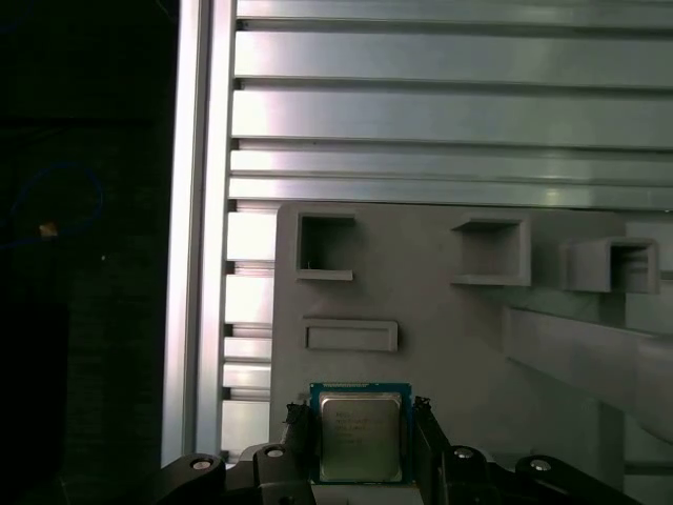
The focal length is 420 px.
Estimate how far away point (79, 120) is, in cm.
115.8
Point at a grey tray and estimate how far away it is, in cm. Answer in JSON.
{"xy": [473, 348], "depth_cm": 25.6}
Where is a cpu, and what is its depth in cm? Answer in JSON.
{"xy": [360, 443], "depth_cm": 14.7}
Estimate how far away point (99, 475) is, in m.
1.114
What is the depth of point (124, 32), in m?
1.169
